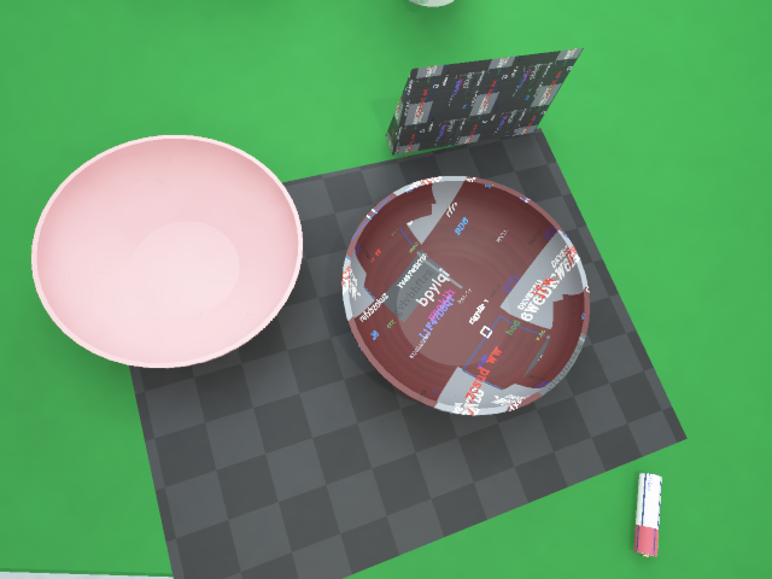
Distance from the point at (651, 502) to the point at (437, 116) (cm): 30.2
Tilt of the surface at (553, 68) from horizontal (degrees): 90
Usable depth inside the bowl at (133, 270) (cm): 3.9
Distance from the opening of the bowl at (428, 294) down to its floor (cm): 4.5
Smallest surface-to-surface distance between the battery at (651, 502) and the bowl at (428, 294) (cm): 9.3
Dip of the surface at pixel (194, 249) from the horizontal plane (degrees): 0
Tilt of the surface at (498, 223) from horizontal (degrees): 48
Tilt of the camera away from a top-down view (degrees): 22
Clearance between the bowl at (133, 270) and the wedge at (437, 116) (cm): 9.7
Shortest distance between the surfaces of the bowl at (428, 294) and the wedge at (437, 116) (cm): 5.1
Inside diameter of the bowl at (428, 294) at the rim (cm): 15.6
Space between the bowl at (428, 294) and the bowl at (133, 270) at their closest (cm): 2.7
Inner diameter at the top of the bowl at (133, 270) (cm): 15.0
